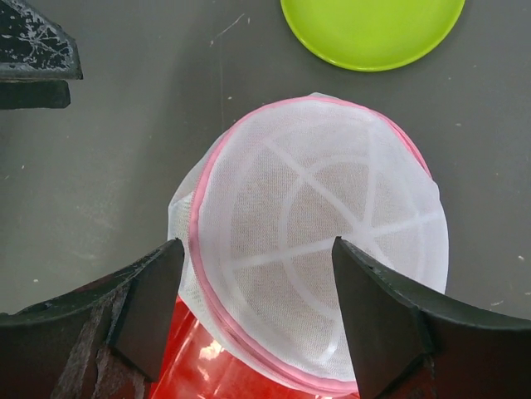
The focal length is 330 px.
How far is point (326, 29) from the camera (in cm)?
27.6
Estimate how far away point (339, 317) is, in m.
0.170
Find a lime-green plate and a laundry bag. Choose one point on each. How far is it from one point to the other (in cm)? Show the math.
Lime-green plate: at (358, 35), depth ≈ 27.4 cm
Laundry bag: at (312, 169), depth ≈ 17.6 cm
Gap across the image ≈ 13.6 cm
Depth gap = 27.4 − 17.6 = 9.8 cm
Straight-line distance = √(gap across the image² + depth gap²) = √(13.6² + 9.8²) = 16.8 cm
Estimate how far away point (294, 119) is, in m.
0.175
